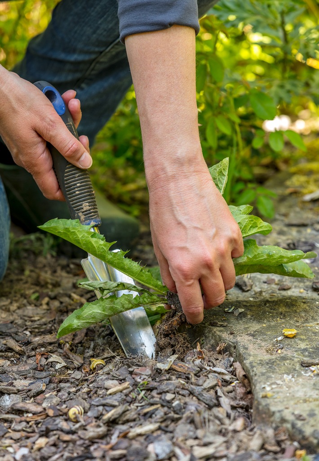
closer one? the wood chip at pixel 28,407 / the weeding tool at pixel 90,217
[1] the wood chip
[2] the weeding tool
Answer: [1] the wood chip
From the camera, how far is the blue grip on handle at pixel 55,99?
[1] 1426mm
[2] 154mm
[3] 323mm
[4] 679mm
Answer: [4] 679mm
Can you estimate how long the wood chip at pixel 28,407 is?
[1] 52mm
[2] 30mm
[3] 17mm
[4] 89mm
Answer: [2] 30mm
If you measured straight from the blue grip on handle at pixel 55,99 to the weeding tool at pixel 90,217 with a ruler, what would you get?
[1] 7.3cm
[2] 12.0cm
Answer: [2] 12.0cm
